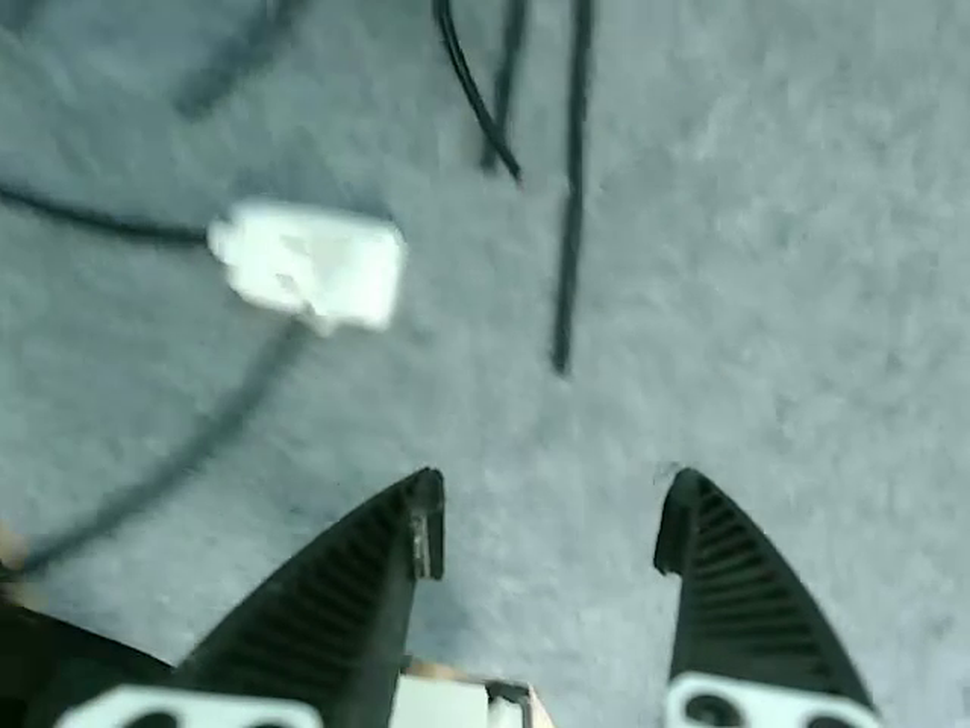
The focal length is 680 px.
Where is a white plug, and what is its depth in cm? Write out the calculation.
Pixel: (328, 266)
Edges: (211, 249), (398, 285)
Size in pixels = √((398 - 211)² + (285 - 249)²) = 190 px
Actual size ≈ 5.9 cm
Distance = focal length × actual size / size in pixels = 680 × 5.9 / 190 = 21.1 cm
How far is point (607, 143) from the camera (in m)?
0.216
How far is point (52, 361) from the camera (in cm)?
22.9
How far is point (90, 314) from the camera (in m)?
0.226
